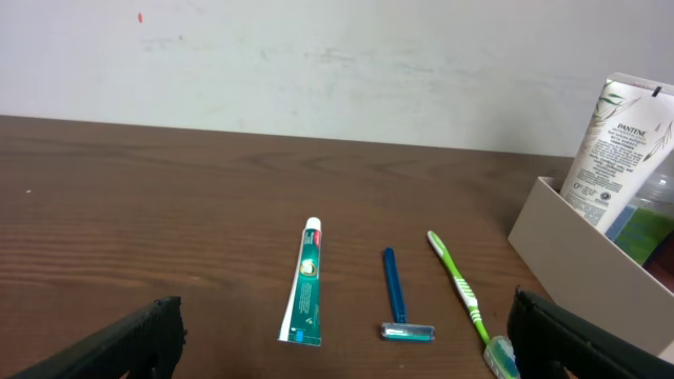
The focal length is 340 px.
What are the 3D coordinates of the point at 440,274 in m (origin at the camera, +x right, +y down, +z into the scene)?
(0.106, 0.088, 0.359)

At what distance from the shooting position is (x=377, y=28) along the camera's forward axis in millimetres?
525

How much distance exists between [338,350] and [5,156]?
50.3 cm

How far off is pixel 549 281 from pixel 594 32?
1.514ft

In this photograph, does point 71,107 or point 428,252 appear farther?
point 71,107

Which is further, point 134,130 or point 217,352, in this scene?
point 134,130

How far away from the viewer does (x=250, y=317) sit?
0.934ft

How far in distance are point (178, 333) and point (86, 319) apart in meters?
0.237

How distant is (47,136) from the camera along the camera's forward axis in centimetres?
50.3

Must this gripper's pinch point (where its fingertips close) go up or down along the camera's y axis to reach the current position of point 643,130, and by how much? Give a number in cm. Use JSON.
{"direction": "up", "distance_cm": 8.5}

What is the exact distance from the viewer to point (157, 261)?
324 millimetres

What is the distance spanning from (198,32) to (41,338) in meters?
0.428

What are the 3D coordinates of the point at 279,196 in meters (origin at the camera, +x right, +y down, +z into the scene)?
(-0.078, 0.008, 0.446)

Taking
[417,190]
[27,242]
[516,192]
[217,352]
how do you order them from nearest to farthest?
1. [217,352]
2. [27,242]
3. [417,190]
4. [516,192]

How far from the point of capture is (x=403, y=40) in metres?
0.538

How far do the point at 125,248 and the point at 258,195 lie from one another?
0.160 metres

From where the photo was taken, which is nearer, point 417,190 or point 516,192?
point 417,190

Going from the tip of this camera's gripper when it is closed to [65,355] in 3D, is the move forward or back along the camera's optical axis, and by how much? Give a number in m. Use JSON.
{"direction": "back", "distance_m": 0.033}

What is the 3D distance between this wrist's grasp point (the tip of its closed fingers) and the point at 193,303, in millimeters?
238

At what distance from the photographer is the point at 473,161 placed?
2.021ft

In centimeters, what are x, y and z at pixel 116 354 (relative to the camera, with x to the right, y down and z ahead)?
(-4.5, 3.3, 6.8)

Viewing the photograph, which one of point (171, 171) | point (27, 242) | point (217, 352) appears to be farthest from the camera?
point (171, 171)

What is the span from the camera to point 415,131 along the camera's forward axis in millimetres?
627

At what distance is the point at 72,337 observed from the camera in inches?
9.86

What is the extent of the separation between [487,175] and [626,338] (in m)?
0.343

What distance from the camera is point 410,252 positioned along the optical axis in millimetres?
383

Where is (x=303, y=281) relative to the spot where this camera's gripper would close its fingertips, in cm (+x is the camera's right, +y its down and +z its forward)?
(-3.1, 4.8, 21.3)
